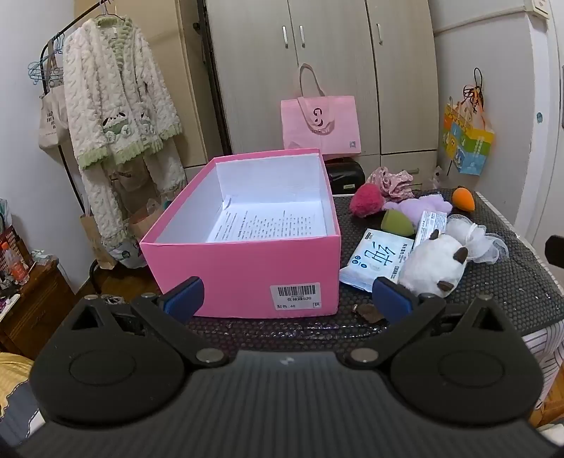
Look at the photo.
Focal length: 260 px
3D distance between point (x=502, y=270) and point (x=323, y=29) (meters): 1.100
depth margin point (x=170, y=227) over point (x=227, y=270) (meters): 0.064
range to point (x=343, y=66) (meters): 0.996
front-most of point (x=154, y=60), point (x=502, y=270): point (x=502, y=270)
